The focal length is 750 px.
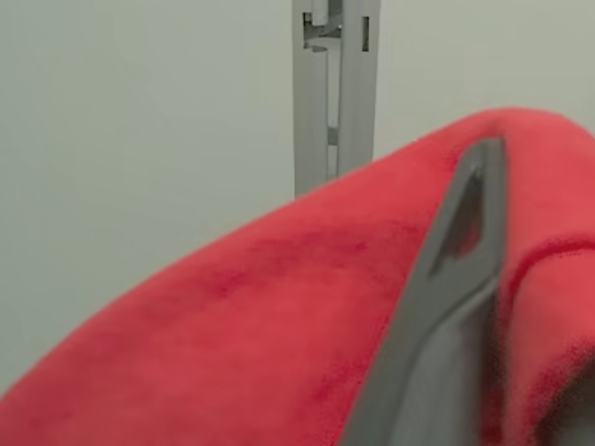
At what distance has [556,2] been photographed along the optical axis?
0.716m

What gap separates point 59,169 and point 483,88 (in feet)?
1.342

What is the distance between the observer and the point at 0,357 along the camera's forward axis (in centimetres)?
83.0

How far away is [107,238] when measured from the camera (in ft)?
2.587

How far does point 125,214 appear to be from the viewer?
30.69 inches

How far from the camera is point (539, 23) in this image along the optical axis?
28.57 inches

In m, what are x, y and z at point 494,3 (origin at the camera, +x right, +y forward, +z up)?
(0.193, 0.713, 0.218)

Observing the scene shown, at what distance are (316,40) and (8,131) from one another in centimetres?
28.1

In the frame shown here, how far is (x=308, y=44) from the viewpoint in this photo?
72.4 cm

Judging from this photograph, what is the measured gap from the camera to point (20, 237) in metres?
0.778

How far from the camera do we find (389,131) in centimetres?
76.3

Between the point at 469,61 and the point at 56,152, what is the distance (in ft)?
1.301

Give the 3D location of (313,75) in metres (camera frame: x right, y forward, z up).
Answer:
(0.015, 0.738, 0.144)
